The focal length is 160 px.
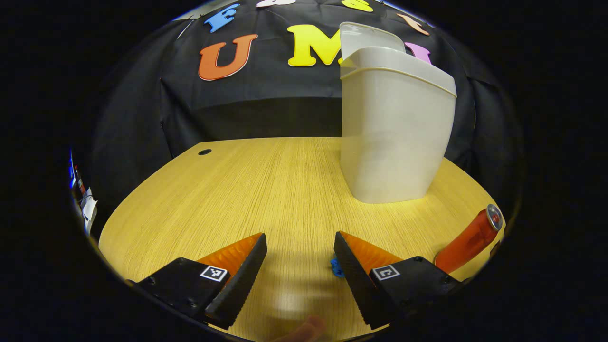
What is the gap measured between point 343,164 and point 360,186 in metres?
0.095

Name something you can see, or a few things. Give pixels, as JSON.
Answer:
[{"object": "can", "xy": [468, 241]}, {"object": "small blue scrap", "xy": [337, 268]}]

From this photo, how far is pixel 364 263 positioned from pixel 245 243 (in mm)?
103

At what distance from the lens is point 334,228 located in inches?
7.35

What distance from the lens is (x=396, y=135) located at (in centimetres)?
16.7

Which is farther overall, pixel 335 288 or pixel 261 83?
pixel 261 83

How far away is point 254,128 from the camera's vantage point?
1.807ft

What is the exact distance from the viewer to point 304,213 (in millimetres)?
214

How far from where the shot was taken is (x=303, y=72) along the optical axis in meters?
0.430

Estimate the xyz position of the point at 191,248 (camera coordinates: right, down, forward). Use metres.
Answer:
(-0.148, 0.109, 0.141)

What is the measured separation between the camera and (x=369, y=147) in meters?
0.185

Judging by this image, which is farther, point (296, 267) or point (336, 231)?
point (336, 231)

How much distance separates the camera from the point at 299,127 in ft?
1.787

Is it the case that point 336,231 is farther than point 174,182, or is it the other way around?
point 174,182

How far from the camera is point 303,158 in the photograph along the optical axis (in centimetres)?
37.9

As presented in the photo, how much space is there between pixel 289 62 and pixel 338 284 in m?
0.672

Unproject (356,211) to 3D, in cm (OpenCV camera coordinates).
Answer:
(8.3, 6.0, 21.4)

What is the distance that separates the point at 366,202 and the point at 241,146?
1.419ft
